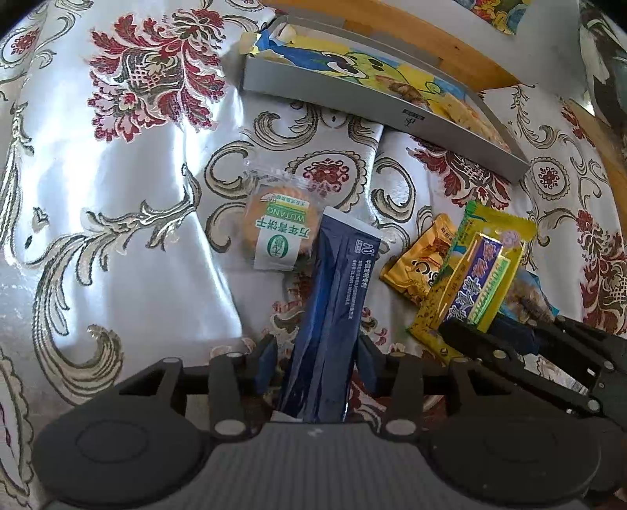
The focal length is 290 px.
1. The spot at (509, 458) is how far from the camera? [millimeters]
That's 42mm.
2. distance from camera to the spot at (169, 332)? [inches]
I'd say 5in.
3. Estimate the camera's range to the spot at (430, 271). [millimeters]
I'd estimate 221mm.
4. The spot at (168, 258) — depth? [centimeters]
I'd say 15cm.
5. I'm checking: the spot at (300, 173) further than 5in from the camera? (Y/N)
Y.
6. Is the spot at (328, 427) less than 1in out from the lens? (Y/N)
N.
